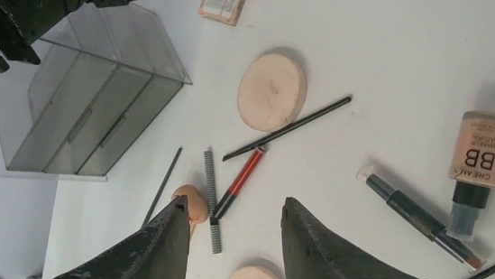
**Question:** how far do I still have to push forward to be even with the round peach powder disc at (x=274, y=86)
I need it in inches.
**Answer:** 10.0

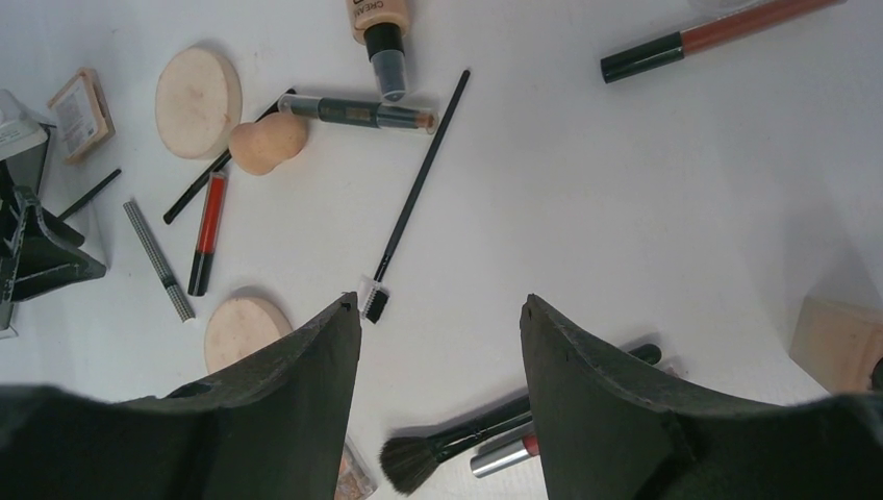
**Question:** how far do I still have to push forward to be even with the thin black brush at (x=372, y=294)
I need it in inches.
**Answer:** 3.5

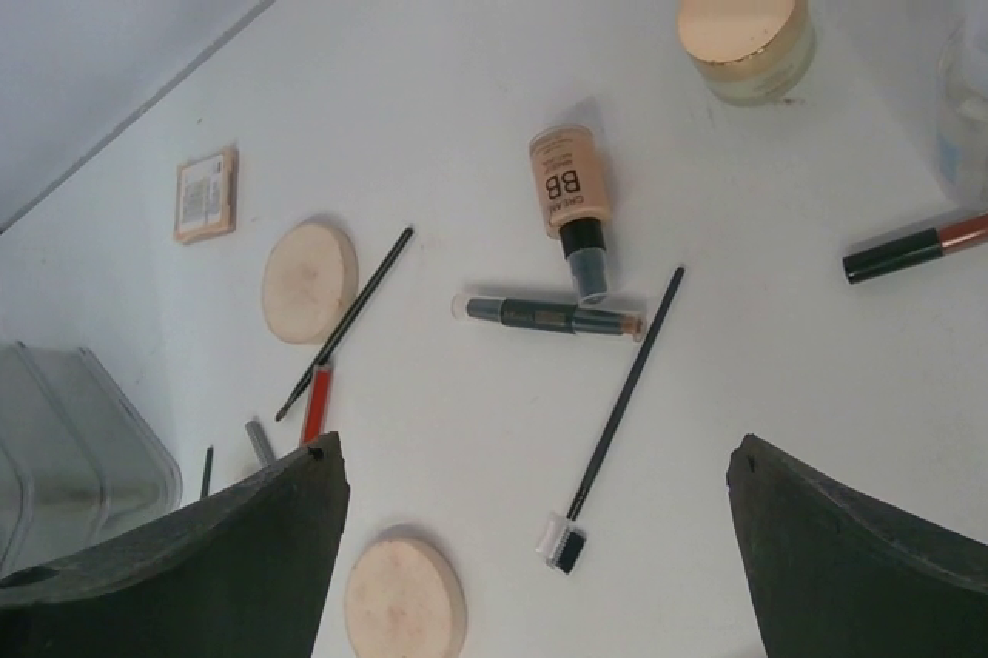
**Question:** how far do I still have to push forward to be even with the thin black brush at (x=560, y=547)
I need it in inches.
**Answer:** 2.8

